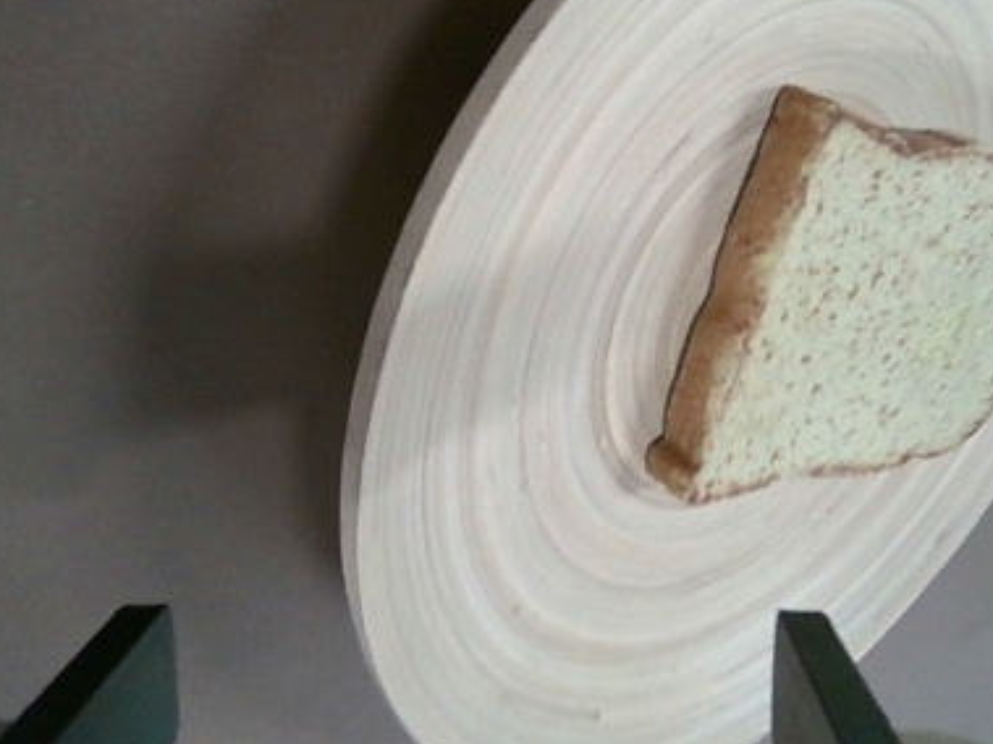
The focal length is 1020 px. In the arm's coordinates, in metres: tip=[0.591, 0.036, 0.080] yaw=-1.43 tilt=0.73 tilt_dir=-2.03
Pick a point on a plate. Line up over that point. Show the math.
Plate: at (556, 509)
Where the gripper would land: (342, 523)
Gap right in the picture ≈ 0.071 m
Gap up in the picture ≈ -0.048 m
Picture right, in the arm's axes = (cos(yaw), sin(yaw)) = (cos(-1.43), sin(-1.43)) = (0.140, -0.990)
Picture up, in the arm's axes = (-sin(yaw), cos(yaw)) = (0.990, 0.140)
Move = gap right × picture right + gap up × picture up = 0.071 × (0.140, -0.990) + (-0.048) × (0.990, 0.140) = (-0.038, -0.077) m
Target = tip + move = (0.591, 0.036) + (-0.038, -0.077) = (0.553, -0.041) m
Length of the move = √((-0.038)² + (-0.077)²) = 0.086 m
Lined up to begin with (within 0.02 m)? 0.086 ≥ 0.02, so no
